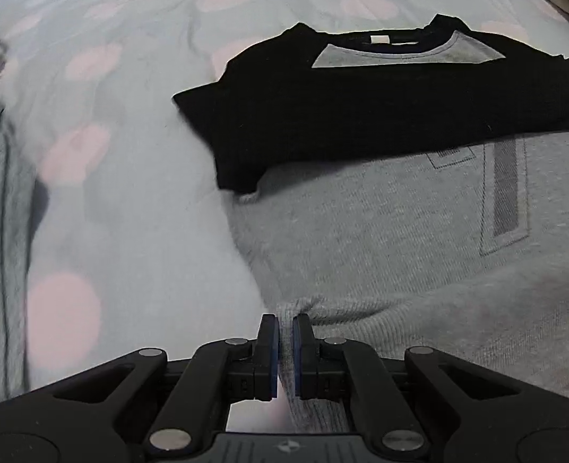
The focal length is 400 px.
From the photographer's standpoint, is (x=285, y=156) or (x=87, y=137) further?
(x=87, y=137)

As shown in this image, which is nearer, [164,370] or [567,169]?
[164,370]

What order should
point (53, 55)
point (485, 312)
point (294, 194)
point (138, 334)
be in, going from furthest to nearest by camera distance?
point (53, 55) → point (294, 194) → point (138, 334) → point (485, 312)

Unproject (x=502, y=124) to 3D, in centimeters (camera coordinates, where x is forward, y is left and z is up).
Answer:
(29.3, -18.5, 9.1)

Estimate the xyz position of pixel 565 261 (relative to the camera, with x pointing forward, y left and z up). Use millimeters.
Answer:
(214, -185, -20)

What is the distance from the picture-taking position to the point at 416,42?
360mm

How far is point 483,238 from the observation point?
0.246 metres

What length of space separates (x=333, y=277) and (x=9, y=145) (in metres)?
0.272

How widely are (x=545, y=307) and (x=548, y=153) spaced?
15.3 centimetres

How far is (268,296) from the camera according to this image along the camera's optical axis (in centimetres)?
23.8

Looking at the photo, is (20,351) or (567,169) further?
(567,169)

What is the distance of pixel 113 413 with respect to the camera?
0.209 ft

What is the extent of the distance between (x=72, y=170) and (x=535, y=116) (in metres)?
0.410

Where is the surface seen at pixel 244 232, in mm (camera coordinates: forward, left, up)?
(260, 26, 0)

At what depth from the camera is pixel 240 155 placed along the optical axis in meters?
0.266

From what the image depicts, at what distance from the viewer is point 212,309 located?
23.7 cm

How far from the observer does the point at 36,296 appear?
24.5cm

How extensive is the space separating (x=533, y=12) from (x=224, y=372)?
0.617m

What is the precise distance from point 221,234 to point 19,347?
0.166 meters

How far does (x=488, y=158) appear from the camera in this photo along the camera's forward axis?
0.920 feet

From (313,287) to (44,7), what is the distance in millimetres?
663

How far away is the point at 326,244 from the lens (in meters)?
0.249

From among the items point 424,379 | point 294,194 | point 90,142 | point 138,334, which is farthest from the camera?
point 90,142
